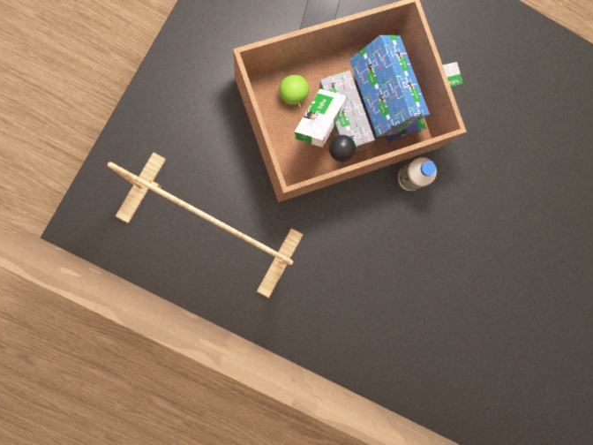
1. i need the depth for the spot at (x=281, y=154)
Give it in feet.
4.2 feet.
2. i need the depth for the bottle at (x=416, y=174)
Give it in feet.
4.0 feet.
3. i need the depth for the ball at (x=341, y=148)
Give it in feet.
3.8 feet.
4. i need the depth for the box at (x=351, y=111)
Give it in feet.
4.0 feet.
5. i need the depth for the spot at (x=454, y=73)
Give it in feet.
4.4 feet.
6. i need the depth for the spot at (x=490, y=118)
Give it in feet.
4.4 feet.
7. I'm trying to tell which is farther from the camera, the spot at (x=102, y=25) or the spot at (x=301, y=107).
The spot at (x=102, y=25).
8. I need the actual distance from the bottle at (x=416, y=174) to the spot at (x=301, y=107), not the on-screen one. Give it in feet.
1.0 feet.
